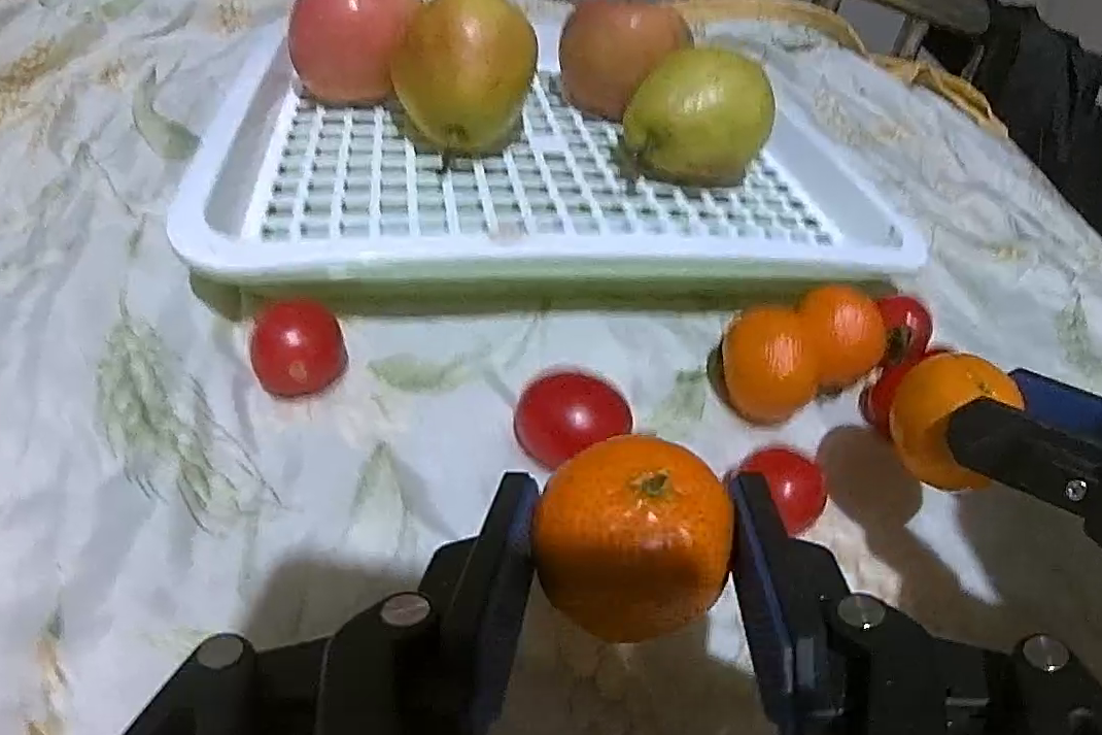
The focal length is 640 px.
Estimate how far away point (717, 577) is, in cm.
10.3
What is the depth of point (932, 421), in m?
0.16
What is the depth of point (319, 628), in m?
0.12
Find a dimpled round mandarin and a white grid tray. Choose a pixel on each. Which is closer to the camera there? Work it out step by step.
Dimpled round mandarin: pixel (635, 550), depth ≈ 9.9 cm
White grid tray: pixel (538, 252), depth ≈ 19.7 cm
Comparison: 9.9 < 19.7
Answer: dimpled round mandarin
